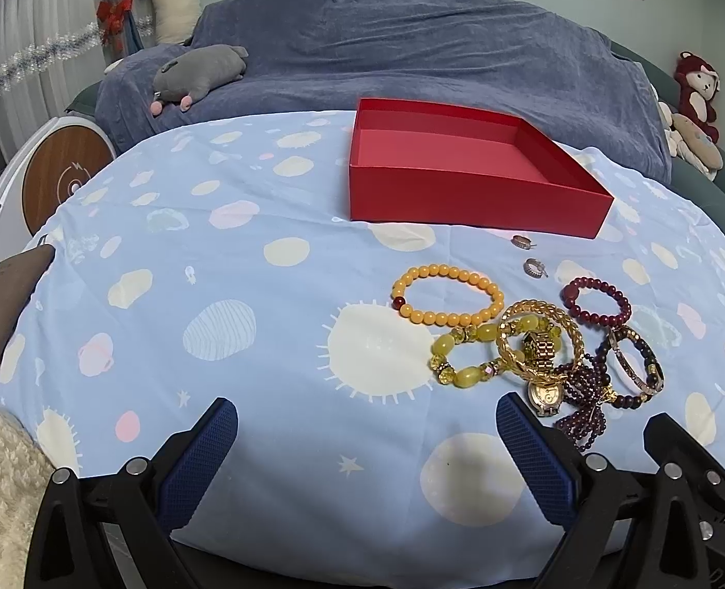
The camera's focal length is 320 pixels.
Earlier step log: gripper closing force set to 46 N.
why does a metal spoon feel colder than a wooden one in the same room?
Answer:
Metal conducts heat away from your hand faster than wood does.
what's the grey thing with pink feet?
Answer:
a plush toy
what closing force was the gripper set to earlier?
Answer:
The gripper closing force was set to 46 N.
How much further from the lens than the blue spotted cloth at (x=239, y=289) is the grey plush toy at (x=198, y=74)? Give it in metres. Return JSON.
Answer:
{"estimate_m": 0.627}
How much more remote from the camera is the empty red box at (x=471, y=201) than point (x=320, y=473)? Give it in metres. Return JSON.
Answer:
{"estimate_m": 0.108}
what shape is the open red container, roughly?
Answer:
rectangular, with low sides
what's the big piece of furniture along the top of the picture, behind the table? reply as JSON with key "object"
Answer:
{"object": "sofa"}
